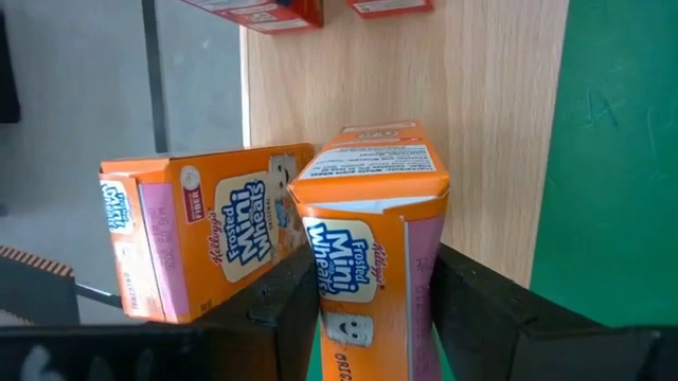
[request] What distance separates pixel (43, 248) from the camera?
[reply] The range from the camera to pixel (43, 248) is 1972 millimeters.
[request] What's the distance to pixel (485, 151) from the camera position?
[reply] Pixel (485, 151) lies at roughly 198 millimeters from the camera.
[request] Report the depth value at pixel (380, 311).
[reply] Along the camera's viewing axis, pixel (380, 311) is 86 millimeters out.
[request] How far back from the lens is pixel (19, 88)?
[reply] Pixel (19, 88) appears at a camera distance of 1784 millimeters.
